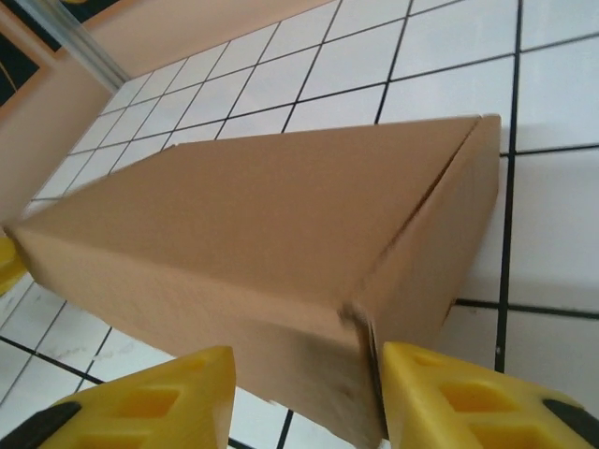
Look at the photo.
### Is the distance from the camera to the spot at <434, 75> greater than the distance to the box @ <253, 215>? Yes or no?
Yes

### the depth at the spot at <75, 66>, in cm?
73.5cm

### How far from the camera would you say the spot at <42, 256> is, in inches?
9.1in

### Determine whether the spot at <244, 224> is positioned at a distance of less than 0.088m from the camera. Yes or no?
No

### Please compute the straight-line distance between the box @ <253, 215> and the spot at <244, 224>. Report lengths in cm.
0.7cm

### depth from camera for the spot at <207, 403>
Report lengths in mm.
72mm

